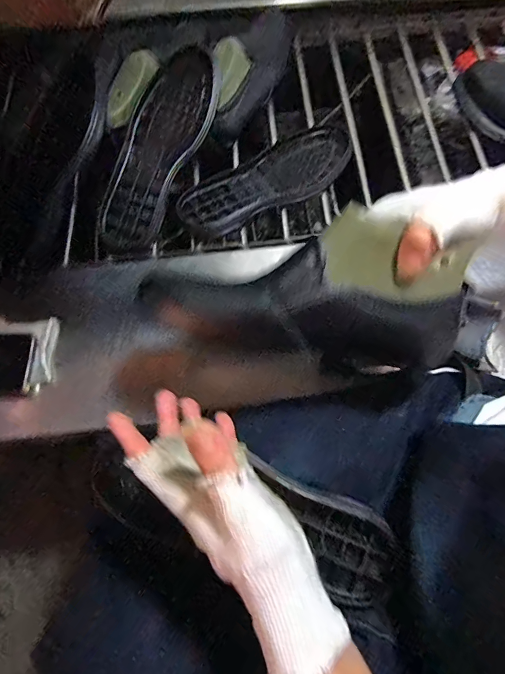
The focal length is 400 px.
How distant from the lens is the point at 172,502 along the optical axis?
27.7cm

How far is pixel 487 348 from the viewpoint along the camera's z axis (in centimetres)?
46.7

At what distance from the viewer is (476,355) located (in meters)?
0.457

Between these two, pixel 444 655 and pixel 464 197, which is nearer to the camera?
pixel 444 655

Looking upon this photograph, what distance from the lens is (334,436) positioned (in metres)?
0.421

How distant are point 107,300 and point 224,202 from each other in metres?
0.222

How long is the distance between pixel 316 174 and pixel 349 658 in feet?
1.906

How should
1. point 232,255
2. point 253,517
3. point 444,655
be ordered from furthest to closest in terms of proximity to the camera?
point 232,255, point 444,655, point 253,517

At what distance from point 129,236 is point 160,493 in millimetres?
405

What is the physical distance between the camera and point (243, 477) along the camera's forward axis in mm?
249

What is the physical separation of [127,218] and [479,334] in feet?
1.607

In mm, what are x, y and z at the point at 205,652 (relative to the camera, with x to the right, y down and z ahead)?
(-46, 314, 395)

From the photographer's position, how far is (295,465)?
40.6 centimetres

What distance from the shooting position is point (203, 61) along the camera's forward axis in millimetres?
538

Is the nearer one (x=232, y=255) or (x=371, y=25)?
(x=232, y=255)

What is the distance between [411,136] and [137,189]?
0.541 metres

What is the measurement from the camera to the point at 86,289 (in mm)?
520

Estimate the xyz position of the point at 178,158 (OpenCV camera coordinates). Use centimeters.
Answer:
(-10.7, -25.8, 57.2)

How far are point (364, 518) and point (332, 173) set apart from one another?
0.485 m

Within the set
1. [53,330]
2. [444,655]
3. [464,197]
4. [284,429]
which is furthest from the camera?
[53,330]

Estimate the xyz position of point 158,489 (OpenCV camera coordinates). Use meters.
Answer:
(-0.068, 0.109, 0.284)

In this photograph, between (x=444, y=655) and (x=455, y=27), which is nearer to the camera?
(x=444, y=655)

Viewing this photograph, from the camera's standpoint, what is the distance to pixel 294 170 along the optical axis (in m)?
0.614
